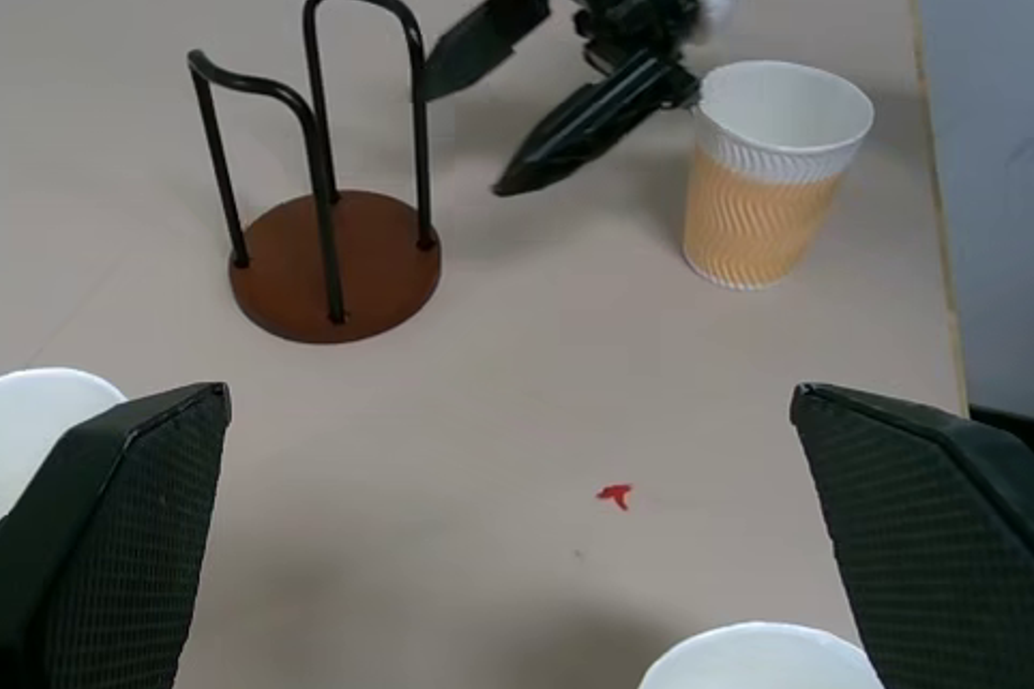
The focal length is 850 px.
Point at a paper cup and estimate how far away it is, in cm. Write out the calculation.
Position in the image: (779, 127)
Endpoints: (735, 286), (798, 65)
Size in pixels = √((798 - 735)² + (286 - 65)²) = 230 px
True size ≈ 10.3 cm
Depth = focal length × true size / size in pixels = 850 × 10.3 / 230 = 38.1 cm
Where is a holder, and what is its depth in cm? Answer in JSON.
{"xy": [337, 267], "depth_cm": 36.9}
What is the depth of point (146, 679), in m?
0.076
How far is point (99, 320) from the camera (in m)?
0.395
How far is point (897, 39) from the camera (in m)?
0.528
